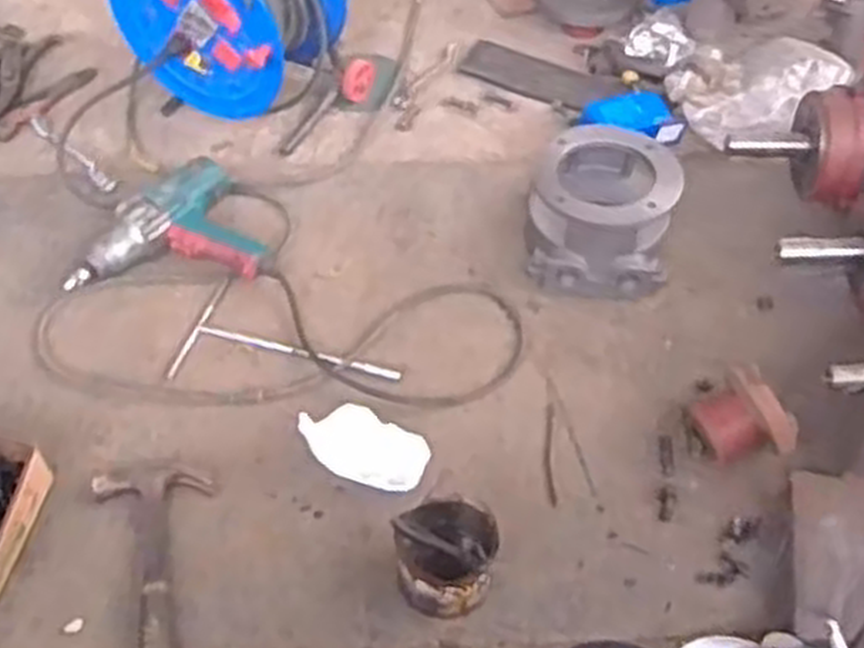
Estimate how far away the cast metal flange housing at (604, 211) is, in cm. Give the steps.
Edge pixels: (604, 126), (604, 297)
Physical size parallel to the image plane ≈ 22.8 cm
Apparent size = 297 - 126 = 171 px
Focal length ≈ 1020 px
Distance from the camera = focal length × physical size / apparent size = 1020 × 22.8 / 171 = 136.0 cm
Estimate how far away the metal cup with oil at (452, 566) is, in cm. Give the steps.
Edge pixels: (445, 498), (445, 619)
Physical size parallel to the image plane ≈ 12.4 cm
Apparent size = 619 - 498 = 121 px
Distance from the camera = focal length × physical size / apparent size = 1020 × 12.4 / 121 = 104.5 cm
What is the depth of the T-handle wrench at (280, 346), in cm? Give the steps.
Edge pixels: (167, 365), (402, 373)
Physical size parallel to the image plane ≈ 29.6 cm
Apparent size = √((402 - 167)² + (373 - 365)²) = 235 px
Distance from the camera = focal length × physical size / apparent size = 1020 × 29.6 / 235 = 128.5 cm
